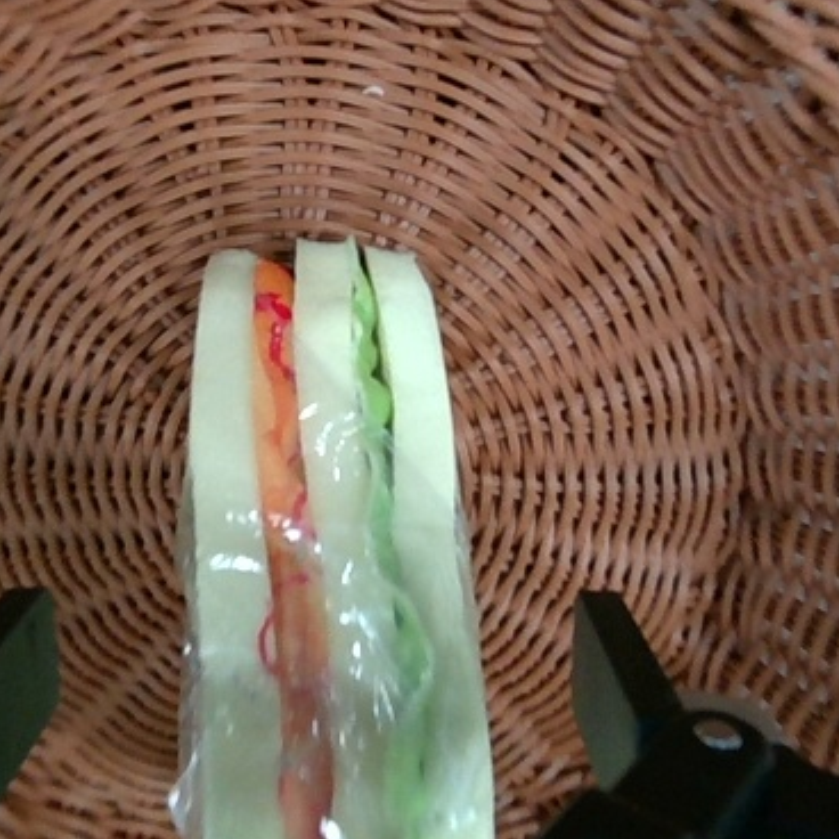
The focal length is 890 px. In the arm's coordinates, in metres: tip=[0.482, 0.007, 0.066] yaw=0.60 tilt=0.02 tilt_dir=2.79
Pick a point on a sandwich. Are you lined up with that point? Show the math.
Sandwich: at (324, 539)
Spot straight below the gripper: (321, 604)
Gap right in the image ≈ 0.002 m
Gap up in the image ≈ 0.016 m
Image right, in the arm's axes = (cos(yaw), sin(yaw)) = (cos(0.60), sin(0.60)) = (0.825, 0.565)
Image up, in the arm's axes = (-sin(yaw), cos(yaw)) = (-0.565, 0.825)
Move = gap right × image right + gap up × image up = 0.002 × (0.825, 0.565) + 0.016 × (-0.565, 0.825) = (-0.007, 0.014) m
Goal = tip + move = (0.482, 0.007) + (-0.007, 0.014) = (0.475, 0.021) m
Length of the move = √((-0.007)² + 0.014²) = 0.016 m
Lined up (within 0.02 m)? 0.016 < 0.02, so yes
